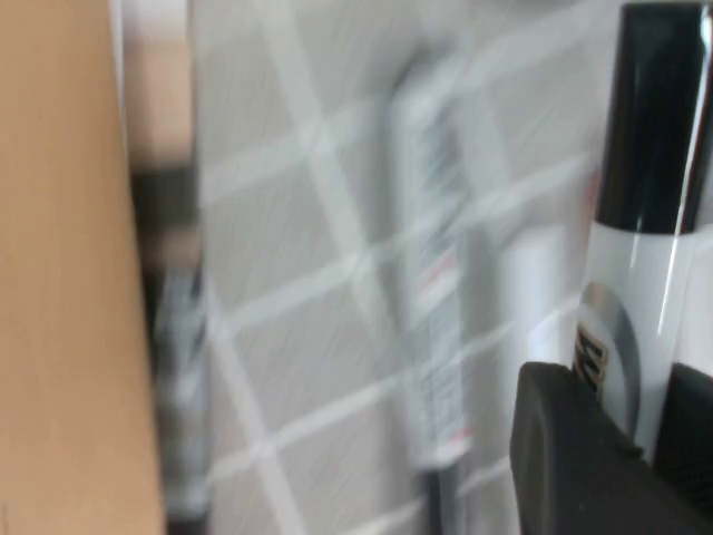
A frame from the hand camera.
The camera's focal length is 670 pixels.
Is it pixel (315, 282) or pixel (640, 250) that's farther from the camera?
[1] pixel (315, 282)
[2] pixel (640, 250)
1
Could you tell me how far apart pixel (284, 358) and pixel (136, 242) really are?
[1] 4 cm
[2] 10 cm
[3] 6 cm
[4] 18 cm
3
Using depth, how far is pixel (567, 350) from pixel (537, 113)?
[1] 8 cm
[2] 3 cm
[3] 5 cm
1
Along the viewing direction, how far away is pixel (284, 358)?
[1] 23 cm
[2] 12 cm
1
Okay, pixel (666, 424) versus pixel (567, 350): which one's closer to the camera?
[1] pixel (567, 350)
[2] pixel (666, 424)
2
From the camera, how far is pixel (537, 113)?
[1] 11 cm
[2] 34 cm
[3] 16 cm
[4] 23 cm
4
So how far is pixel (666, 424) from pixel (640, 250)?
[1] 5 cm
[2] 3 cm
2
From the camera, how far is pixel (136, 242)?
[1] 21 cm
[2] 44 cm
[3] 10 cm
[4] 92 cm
1
